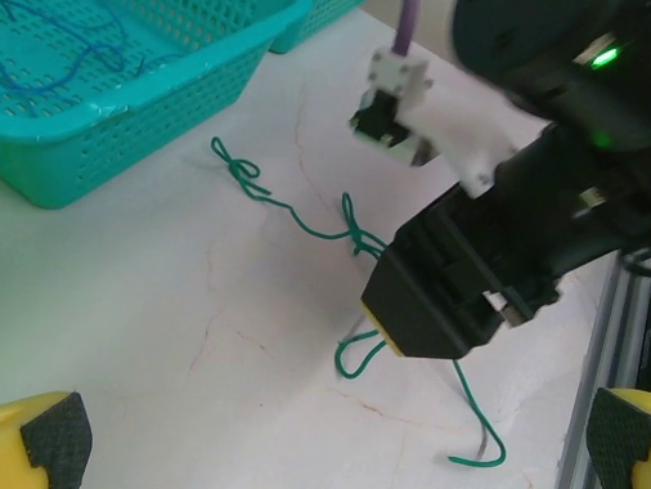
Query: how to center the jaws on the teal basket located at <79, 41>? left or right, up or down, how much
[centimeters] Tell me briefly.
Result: It needs 21.7 centimetres left and 3.0 centimetres up.
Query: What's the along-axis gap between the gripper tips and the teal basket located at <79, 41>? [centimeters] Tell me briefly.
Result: Approximately 38.0 centimetres.
